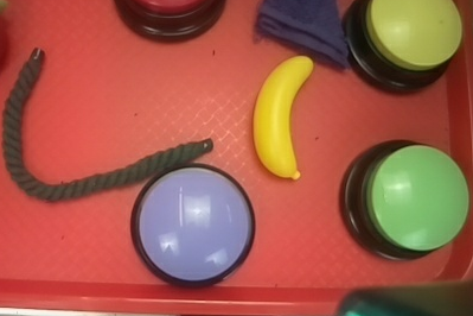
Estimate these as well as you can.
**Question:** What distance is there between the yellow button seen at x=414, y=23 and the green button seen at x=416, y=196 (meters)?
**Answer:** About 0.120 meters, straight-line.

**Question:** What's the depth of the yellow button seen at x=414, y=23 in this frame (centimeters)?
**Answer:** Approximately 25.9 centimeters.

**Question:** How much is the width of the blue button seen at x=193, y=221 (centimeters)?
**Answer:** My estimate is 8.0 centimeters.

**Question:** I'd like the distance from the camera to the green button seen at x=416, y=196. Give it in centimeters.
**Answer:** 25.3 centimeters or so.

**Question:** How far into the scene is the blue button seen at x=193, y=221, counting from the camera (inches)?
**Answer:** Maybe 10.0 inches.

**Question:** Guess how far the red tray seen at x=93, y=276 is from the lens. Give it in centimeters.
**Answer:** Depth: 28.2 centimeters.

